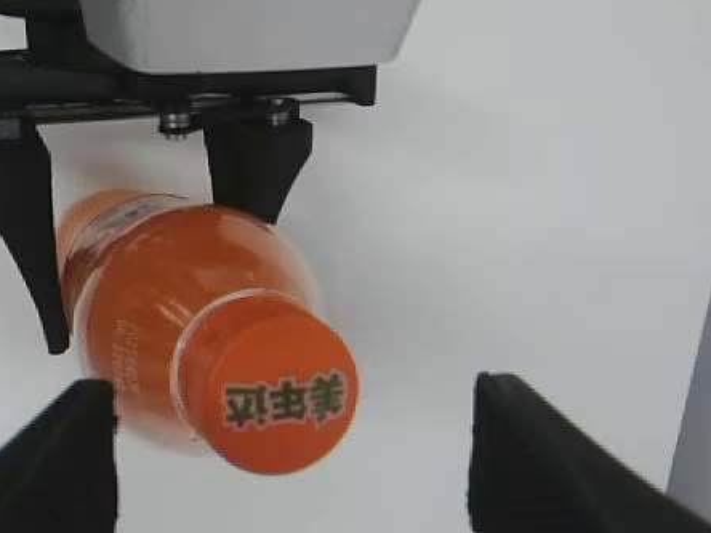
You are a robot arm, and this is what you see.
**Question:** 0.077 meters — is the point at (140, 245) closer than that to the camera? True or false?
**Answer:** false

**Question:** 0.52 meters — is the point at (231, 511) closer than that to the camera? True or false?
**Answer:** true

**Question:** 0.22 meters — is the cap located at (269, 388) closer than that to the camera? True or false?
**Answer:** true

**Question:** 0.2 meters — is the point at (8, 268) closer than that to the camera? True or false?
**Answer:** false

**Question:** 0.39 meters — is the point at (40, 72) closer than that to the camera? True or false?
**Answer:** true

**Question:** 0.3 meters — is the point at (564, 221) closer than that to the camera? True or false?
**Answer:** false

